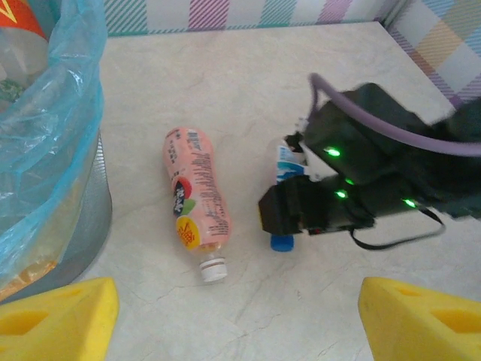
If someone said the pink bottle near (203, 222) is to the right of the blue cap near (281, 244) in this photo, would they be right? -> No
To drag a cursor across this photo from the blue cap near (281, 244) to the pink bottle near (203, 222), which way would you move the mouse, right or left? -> Left
